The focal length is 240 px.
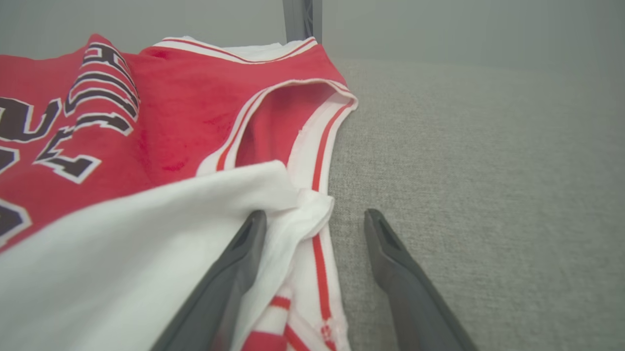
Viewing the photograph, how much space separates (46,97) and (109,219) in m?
0.18

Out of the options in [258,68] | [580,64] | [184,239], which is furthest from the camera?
[580,64]

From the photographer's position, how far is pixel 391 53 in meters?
0.48

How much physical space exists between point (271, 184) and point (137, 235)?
0.05 meters

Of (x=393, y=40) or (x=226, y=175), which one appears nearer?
(x=226, y=175)

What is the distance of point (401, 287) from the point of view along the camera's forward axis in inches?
2.78

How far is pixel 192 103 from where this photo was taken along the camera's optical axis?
0.541ft

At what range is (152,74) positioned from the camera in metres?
0.19

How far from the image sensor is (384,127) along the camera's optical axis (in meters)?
0.15

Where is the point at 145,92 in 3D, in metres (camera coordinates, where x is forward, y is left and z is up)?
(0.174, 0.117, 0.059)

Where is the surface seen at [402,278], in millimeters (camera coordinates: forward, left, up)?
(72, -28, -32)

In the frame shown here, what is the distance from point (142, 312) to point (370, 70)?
8.69 inches

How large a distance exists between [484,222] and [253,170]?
0.10 meters

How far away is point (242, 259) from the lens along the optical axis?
75mm

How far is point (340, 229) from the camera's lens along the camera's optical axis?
0.11 m

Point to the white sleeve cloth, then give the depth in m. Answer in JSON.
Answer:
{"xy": [143, 230], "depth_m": 0.077}

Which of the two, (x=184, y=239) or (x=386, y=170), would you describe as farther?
(x=386, y=170)

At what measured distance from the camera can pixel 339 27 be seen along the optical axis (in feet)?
1.53
